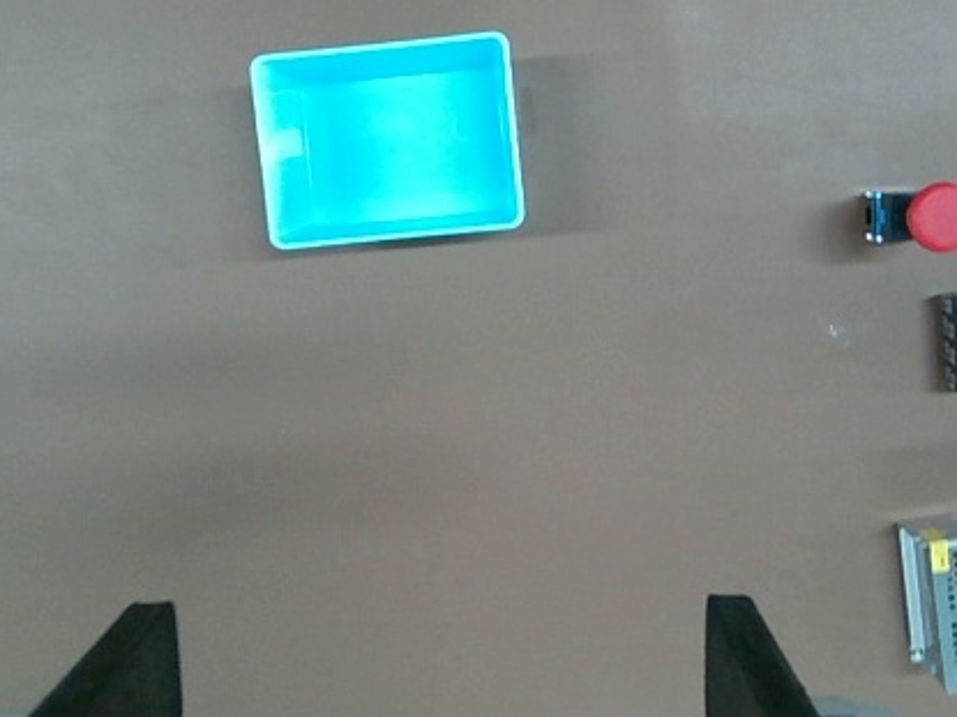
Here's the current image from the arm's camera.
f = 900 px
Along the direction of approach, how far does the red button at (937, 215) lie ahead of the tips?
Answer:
0.323 meters
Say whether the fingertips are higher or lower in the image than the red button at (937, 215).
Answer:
lower
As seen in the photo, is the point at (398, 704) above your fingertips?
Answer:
no
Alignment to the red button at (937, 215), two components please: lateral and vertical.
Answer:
0.244 meters to the right; 0.070 meters up
